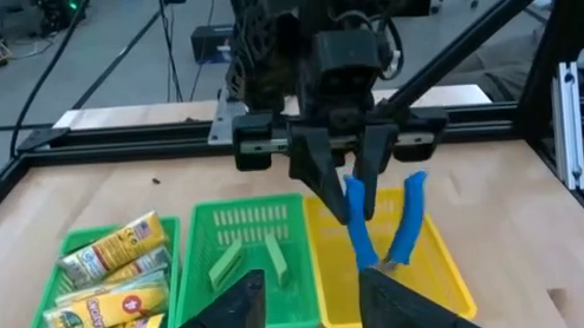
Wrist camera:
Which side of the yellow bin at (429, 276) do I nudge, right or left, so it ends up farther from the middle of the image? left
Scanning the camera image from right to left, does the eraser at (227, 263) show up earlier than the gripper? no
